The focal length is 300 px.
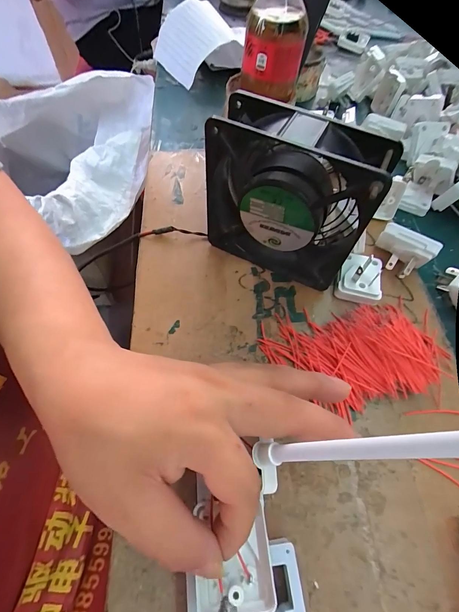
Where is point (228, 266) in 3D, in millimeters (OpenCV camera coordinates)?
(-1, -37, 278)

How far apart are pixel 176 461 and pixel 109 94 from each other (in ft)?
1.919

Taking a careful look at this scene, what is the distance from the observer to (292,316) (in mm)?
255

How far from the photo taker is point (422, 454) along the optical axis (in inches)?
4.11

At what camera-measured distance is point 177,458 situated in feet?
0.426

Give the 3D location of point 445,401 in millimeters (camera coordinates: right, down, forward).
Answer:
(160, 71, 220)

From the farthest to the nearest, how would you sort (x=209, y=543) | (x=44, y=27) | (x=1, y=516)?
(x=44, y=27), (x=1, y=516), (x=209, y=543)

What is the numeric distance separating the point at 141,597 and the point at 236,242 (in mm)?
253

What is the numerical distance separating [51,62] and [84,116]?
1.095m

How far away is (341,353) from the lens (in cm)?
22.8

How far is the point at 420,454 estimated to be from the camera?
10.5 cm

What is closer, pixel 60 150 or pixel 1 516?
pixel 1 516

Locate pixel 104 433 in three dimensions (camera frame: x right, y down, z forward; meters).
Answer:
(-0.054, 0.055, 0.129)

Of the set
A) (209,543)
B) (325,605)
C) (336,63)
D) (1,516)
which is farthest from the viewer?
(336,63)

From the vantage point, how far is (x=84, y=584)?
0.826 ft

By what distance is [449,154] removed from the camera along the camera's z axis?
0.296 metres

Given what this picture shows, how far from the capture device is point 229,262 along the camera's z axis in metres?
0.281

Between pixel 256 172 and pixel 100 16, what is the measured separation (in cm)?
100.4

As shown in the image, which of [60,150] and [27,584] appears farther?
[60,150]

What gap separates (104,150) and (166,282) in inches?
12.03

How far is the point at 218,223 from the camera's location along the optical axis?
0.267 meters

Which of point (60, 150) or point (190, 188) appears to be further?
point (60, 150)

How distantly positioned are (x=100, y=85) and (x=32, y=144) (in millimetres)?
224
